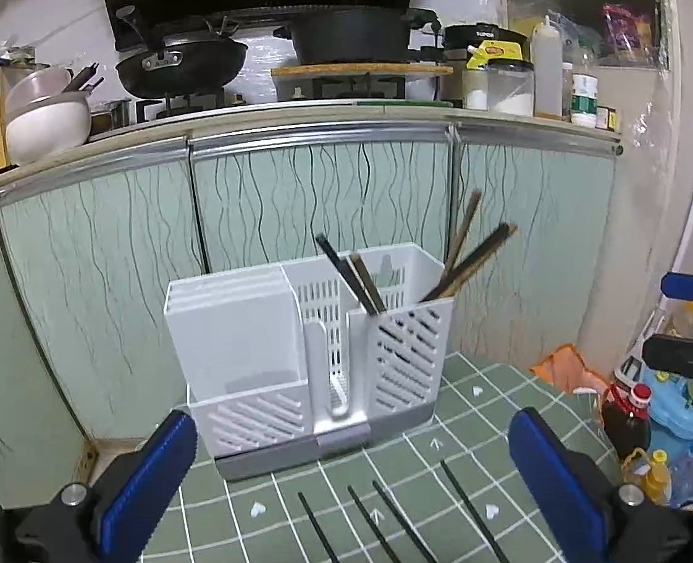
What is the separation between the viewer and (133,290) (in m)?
0.638

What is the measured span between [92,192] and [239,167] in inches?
10.75

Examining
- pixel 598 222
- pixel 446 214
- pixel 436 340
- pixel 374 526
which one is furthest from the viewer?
pixel 598 222

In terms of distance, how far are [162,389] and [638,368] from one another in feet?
3.595

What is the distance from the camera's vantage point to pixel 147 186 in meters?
0.570

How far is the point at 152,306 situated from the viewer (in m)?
0.658

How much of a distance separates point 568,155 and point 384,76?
1.535 feet

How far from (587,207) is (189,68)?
3.005ft

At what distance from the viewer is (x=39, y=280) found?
58.3cm

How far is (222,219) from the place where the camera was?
62.2 centimetres

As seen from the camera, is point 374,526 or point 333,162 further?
point 333,162

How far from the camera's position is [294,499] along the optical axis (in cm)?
30.9

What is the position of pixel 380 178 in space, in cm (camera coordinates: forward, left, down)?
(63.8, -5.7, -17.8)

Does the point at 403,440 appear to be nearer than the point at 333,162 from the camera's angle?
Yes

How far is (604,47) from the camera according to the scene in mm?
673

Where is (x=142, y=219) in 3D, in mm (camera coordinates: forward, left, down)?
(590, 354, -113)

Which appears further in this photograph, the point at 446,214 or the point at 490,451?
the point at 446,214

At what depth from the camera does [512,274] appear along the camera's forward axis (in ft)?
2.463

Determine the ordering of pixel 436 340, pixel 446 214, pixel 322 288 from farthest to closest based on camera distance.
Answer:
1. pixel 446 214
2. pixel 322 288
3. pixel 436 340

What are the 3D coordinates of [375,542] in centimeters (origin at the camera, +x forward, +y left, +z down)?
(26.7, -2.5, 22.1)

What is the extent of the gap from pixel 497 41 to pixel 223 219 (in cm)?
81.7

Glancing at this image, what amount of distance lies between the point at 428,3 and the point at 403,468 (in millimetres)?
1297

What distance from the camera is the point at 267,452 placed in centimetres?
32.1
